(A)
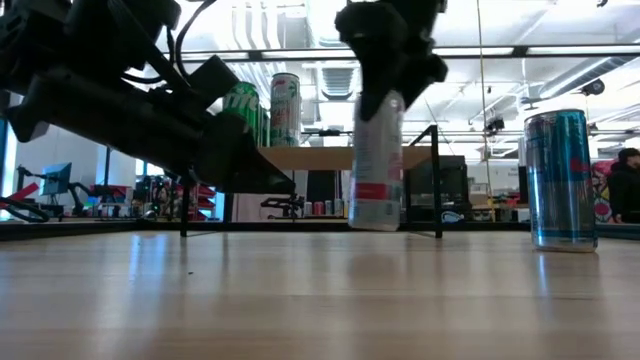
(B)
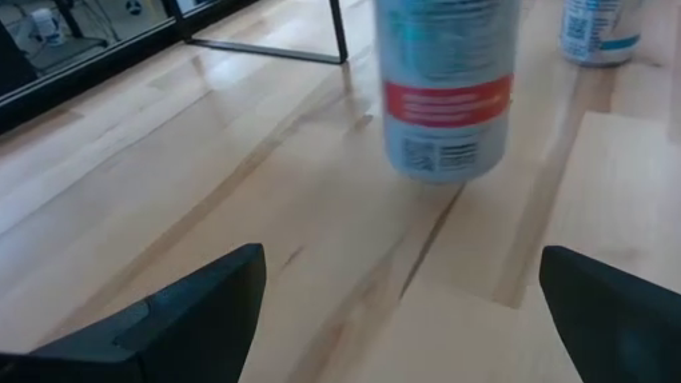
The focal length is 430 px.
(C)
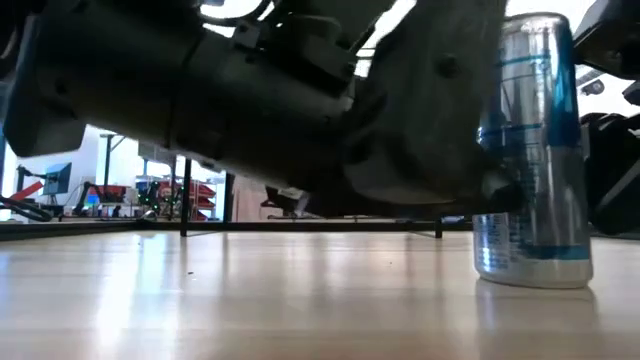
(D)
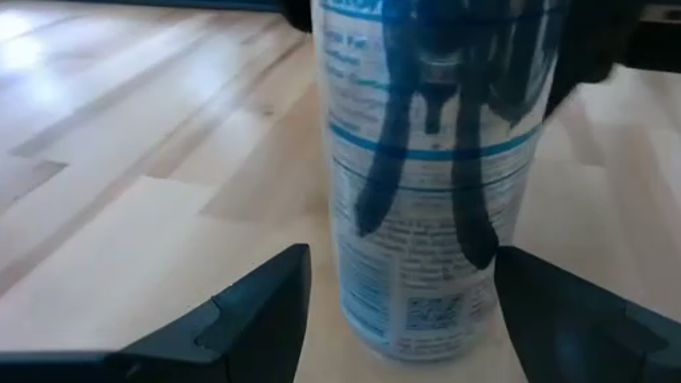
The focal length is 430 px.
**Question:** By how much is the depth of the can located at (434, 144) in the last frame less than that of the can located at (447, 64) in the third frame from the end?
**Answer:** 9.0 cm

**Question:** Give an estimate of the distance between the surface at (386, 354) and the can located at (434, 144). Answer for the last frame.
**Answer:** ~7.3 cm

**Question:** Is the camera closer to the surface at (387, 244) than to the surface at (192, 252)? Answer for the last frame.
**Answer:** yes

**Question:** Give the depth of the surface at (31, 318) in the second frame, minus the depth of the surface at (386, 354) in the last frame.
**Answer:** 7.6 cm

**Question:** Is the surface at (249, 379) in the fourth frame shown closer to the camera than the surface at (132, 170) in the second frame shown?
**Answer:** yes

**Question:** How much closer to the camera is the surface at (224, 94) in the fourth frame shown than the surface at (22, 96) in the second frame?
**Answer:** 8.4 cm

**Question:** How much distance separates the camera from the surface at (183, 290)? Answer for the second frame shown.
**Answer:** ~8.0 cm

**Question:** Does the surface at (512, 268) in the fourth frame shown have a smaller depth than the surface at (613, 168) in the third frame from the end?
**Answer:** yes

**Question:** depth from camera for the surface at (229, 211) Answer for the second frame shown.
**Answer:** ~24.0 cm

